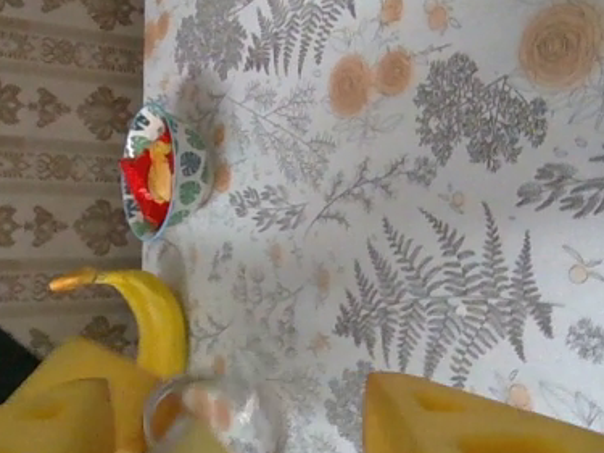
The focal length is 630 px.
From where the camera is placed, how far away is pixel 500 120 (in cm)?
32.4

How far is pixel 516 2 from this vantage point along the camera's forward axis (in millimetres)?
315

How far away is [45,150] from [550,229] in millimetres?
593

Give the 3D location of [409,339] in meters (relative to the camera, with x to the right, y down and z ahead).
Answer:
(0.061, 0.064, 0.375)

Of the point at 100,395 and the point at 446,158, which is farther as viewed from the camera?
the point at 446,158

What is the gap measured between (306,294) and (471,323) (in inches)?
5.55

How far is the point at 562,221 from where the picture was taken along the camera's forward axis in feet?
0.982

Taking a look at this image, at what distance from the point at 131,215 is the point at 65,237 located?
0.186m

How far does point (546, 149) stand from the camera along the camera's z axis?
305mm

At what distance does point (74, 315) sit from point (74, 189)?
0.150 meters

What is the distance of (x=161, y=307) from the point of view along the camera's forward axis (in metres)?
0.592

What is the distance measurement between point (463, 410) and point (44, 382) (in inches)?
2.94

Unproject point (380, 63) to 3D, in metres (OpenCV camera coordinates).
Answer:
(0.049, -0.101, 0.392)

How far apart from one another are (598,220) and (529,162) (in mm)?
42

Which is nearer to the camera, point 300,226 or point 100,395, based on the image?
point 100,395

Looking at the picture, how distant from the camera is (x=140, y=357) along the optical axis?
616 millimetres

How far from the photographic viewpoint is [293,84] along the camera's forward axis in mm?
467

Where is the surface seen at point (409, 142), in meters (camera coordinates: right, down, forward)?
(0.062, -0.049, 0.374)

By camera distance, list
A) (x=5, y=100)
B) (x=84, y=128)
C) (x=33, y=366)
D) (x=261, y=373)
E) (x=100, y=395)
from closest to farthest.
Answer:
(x=100, y=395) → (x=33, y=366) → (x=261, y=373) → (x=5, y=100) → (x=84, y=128)

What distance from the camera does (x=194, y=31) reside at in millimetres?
602

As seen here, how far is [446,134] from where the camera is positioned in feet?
1.154

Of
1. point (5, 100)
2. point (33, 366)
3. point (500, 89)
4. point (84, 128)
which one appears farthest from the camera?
point (84, 128)

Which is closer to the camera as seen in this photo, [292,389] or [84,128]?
[292,389]
